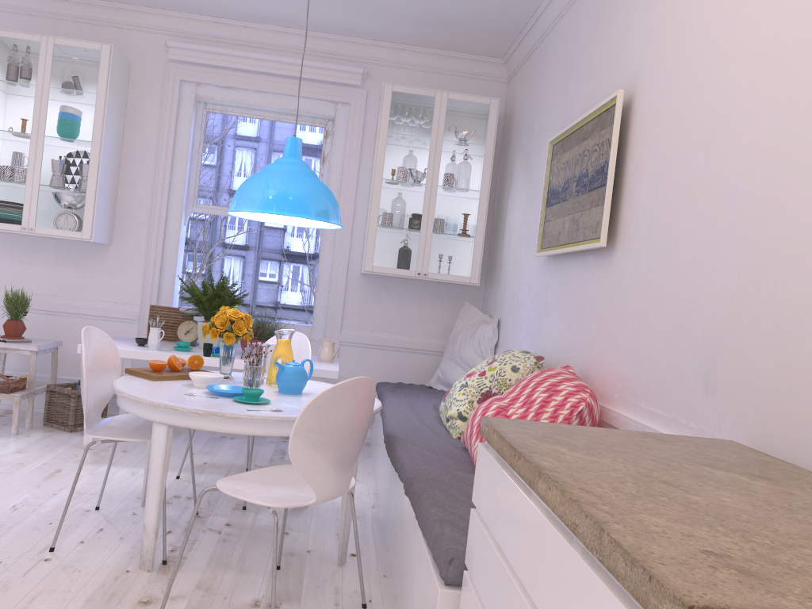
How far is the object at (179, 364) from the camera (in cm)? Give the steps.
Endpoints: (148, 363), (203, 362)
Physical span: about 25.2 cm
Apparent span = sqrt((203 - 148)^2 + (363 - 362)^2) = 55 px
Focal length: about 700 px
Depth = focal length * physical span / apparent span = 700 * 25.2 / 55 = 320.7 cm
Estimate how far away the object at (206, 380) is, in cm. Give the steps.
Endpoints: (189, 375), (223, 379)
Physical span: about 15.1 cm
Apparent span = sqrt((223 - 189)^2 + (379 - 375)^2) = 34 px
Depth = focal length * physical span / apparent span = 700 * 15.1 / 34 = 310.9 cm
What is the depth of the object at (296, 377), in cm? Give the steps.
Endpoints: (276, 375), (312, 374)
Physical span: about 16.0 cm
Apparent span = sqrt((312 - 276)^2 + (375 - 374)^2) = 36 px
Depth = focal length * physical span / apparent span = 700 * 16.0 / 36 = 311.1 cm
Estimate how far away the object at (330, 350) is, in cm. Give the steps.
Endpoints: (325, 338), (325, 363)
Physical span: about 16.4 cm
Apparent span = 363 - 338 = 25 px
Depth = focal length * physical span / apparent span = 700 * 16.4 / 25 = 459.2 cm
